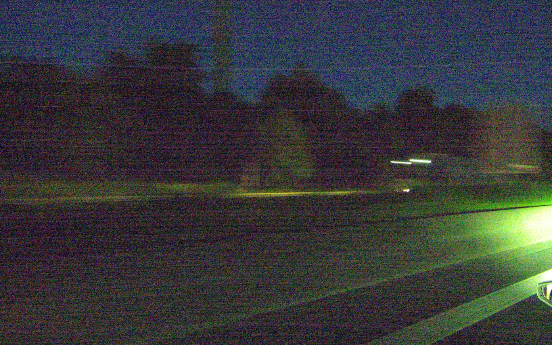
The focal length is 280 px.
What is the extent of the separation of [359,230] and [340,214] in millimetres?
396

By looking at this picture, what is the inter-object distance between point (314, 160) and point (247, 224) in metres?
32.8

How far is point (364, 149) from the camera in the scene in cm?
3795

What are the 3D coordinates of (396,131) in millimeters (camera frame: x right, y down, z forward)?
(18654, -6490, 44762)

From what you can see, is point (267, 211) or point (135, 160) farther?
point (135, 160)

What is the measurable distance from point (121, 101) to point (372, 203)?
2495 centimetres

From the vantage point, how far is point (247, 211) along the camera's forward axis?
3534mm

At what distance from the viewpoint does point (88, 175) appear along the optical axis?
22.0 metres

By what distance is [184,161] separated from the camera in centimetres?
2536

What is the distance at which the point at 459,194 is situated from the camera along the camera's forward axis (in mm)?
6941

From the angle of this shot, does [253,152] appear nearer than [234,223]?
No

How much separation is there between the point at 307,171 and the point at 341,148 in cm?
829

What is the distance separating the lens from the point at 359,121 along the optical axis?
4307 centimetres

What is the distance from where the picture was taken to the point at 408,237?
461 centimetres

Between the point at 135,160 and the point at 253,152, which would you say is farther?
the point at 253,152

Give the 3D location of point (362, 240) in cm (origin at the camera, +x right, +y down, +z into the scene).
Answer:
(120, 91, 406)

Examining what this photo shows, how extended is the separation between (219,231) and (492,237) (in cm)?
591

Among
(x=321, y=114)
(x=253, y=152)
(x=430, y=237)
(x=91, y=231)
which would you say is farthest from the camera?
(x=321, y=114)

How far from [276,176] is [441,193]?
21.7 metres

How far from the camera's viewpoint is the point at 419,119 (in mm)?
51064

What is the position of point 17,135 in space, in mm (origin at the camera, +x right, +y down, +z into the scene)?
(-19636, -2806, 21354)

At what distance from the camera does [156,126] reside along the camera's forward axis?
97.8 ft

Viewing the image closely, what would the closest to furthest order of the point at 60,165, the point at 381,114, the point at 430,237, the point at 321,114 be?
the point at 430,237
the point at 60,165
the point at 321,114
the point at 381,114
